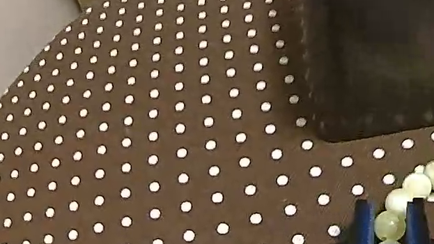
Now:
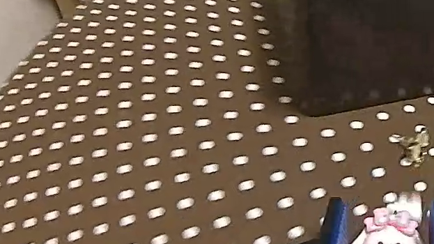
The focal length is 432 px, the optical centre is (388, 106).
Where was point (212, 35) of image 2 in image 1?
[226, 46]
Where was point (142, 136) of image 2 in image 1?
[146, 158]
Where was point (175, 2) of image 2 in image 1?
[188, 8]
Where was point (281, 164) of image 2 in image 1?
[295, 196]
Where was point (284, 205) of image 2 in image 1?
[298, 241]
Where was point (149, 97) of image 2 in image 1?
[155, 114]
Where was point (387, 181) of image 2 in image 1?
hidden
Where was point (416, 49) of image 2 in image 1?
out of view
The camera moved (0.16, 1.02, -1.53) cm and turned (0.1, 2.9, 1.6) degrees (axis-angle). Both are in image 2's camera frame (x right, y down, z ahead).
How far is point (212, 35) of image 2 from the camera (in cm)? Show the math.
Match in image 1: (226, 46)
Lens distortion: too large to triangulate
Depth by eye ≈ 19.9 cm
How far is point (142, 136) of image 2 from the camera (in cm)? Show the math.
Match in image 1: (146, 158)
Lens distortion: too large to triangulate
Depth by eye ≈ 15.4 cm
